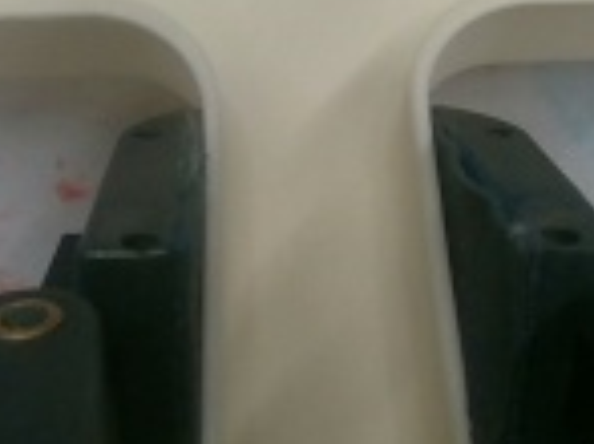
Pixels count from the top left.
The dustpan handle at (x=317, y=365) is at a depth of 10.0 centimetres.
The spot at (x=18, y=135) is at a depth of 13.7 centimetres.
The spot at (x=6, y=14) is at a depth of 9.4 centimetres.
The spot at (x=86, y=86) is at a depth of 13.9 centimetres.
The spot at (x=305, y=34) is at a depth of 11.6 centimetres.
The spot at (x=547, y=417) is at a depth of 7.5 centimetres.
